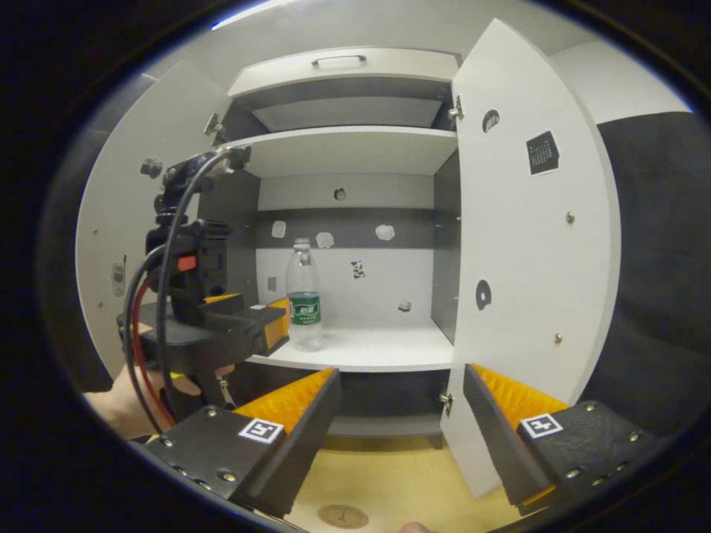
Need depth of the surface at [546, 245] from the camera. Report lengths in cm. 14.0
Camera distance of the surface at [266, 264]? Report lengths in cm. 63.2
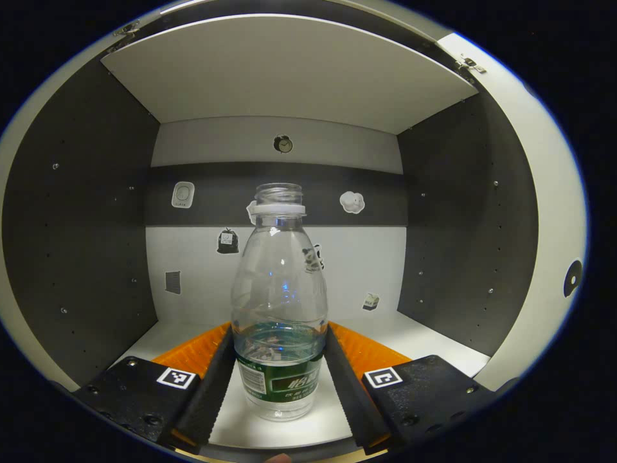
Need depth of the upright bottle located at [279, 308] from the camera. Report lengths in cm. 10.4
Camera distance of the surface at [181, 189]? Report lengths in cm. 28.1
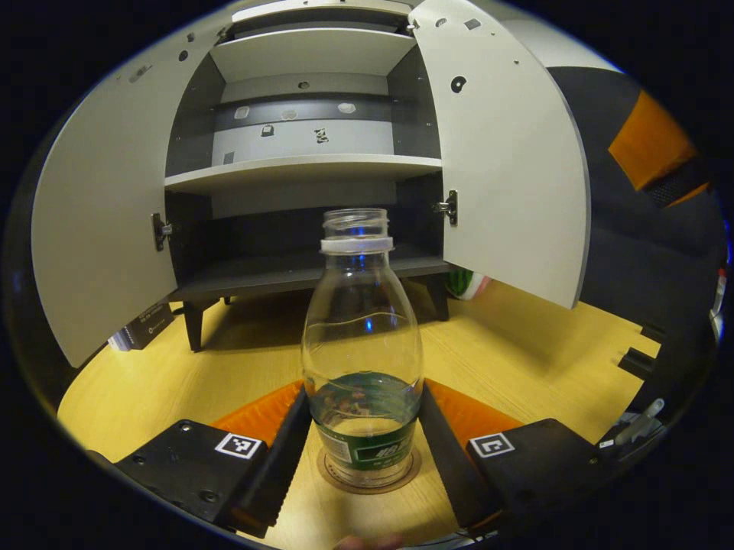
Need depth of the wooden table located at [525, 359] from the camera. Report lengths in cm. 29.5
Camera distance of the surface at [529, 130]? Report lengths in cm. 18.3
